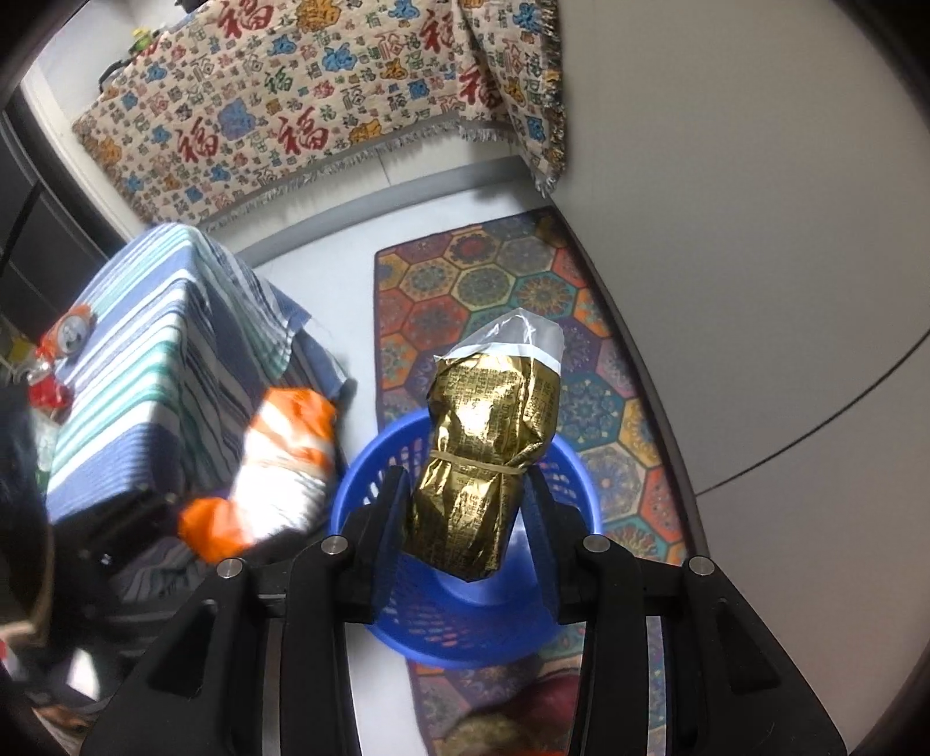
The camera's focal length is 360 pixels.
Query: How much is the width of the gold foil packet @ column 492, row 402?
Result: 35 millimeters
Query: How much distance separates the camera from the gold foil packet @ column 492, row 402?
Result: 108 millimeters
